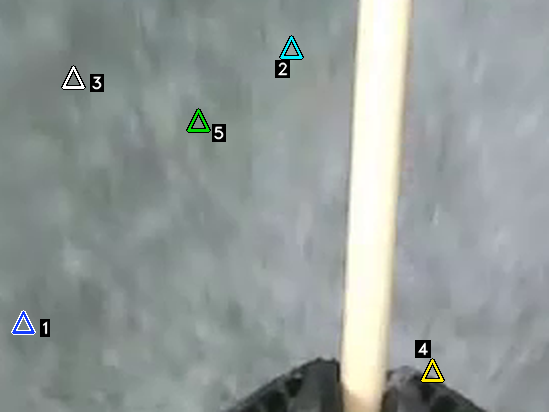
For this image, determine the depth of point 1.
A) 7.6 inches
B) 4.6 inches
A) 7.6 inches

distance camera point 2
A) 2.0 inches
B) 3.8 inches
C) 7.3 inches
C) 7.3 inches

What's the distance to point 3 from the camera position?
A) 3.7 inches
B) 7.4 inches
B) 7.4 inches

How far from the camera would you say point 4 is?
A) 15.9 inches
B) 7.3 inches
B) 7.3 inches

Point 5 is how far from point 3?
1.0 inches

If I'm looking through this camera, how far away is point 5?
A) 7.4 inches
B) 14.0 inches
A) 7.4 inches

